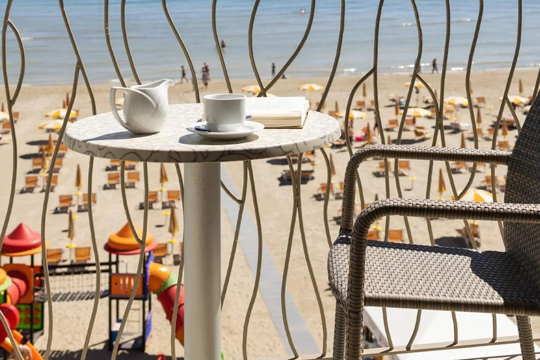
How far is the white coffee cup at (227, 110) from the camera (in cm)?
152.8
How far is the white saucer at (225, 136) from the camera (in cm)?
150.4
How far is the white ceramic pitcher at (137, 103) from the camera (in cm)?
156.3
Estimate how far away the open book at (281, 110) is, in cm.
168.9
